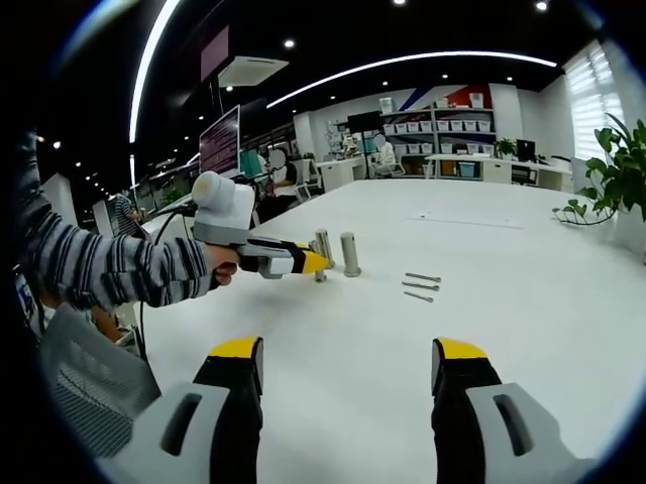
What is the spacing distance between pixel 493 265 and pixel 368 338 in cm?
22.8

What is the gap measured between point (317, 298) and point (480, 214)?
0.466 m

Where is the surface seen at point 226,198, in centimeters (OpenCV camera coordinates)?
(-11.1, -4.9, 19.2)

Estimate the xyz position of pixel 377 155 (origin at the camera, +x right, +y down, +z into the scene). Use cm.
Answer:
(82.6, -184.6, 402.4)

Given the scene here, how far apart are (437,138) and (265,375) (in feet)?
17.191

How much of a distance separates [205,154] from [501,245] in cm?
101.3

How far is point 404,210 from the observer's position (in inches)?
22.46

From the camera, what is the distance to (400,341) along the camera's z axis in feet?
0.636

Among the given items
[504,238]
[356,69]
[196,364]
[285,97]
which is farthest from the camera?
[285,97]

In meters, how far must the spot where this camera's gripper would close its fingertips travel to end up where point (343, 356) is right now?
0.080

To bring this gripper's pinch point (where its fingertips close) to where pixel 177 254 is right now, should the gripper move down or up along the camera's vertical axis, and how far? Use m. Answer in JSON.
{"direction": "up", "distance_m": 0.054}

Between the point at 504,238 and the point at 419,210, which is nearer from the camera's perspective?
the point at 504,238

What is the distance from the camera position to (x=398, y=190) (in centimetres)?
82.4

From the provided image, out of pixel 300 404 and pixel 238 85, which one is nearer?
pixel 300 404

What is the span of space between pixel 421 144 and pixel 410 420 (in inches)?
210.91

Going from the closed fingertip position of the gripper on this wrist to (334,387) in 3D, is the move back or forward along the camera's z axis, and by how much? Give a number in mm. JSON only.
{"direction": "forward", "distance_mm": 33}

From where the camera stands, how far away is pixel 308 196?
8.884 ft

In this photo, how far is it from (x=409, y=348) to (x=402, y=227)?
320 mm

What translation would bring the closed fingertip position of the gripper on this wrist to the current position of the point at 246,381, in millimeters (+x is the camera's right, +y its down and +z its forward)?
(-38, -10, -61)

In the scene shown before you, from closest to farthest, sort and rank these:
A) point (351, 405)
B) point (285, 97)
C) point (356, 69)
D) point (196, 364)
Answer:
point (351, 405)
point (196, 364)
point (356, 69)
point (285, 97)

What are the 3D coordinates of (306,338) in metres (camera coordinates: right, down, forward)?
(-0.033, 0.102, 0.220)

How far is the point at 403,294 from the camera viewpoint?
259 mm

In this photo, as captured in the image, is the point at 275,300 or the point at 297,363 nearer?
the point at 297,363

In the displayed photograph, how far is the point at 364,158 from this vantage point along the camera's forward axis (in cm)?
381.8

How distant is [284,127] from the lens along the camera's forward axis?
5.617m

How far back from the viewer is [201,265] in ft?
0.617

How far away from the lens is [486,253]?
0.301 meters
